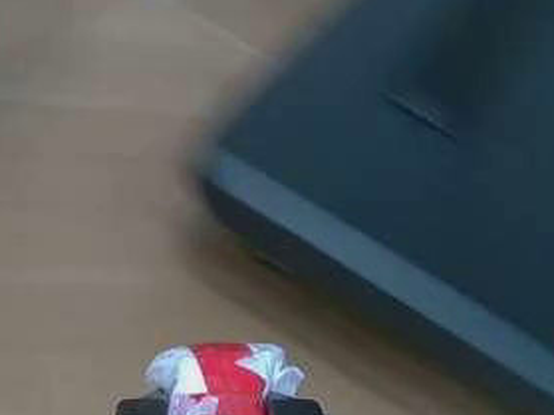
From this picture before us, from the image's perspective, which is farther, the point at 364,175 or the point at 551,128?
the point at 551,128

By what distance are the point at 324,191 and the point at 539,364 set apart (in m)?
0.124

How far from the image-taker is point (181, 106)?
53.1cm

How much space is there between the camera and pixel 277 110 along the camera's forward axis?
413 mm

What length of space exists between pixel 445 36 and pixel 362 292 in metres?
0.151

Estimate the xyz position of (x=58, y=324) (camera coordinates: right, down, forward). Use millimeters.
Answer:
(-109, 59, 377)

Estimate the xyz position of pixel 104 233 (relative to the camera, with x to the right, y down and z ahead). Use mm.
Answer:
(-97, 15, 428)

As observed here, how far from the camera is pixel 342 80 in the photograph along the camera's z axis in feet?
1.489

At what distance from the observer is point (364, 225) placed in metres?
0.378

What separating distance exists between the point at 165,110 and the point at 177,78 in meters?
0.039

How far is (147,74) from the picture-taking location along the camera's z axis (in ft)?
1.780

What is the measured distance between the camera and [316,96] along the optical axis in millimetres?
434

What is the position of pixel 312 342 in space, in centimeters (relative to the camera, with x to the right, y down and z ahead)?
(1.9, 7.4, 43.1)

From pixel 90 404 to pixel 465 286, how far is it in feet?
0.602

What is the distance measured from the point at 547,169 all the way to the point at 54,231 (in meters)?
0.282

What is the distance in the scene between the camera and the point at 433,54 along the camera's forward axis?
0.432m

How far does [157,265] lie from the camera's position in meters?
0.428

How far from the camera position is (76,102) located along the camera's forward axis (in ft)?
1.624

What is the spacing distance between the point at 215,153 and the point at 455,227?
12.6 centimetres
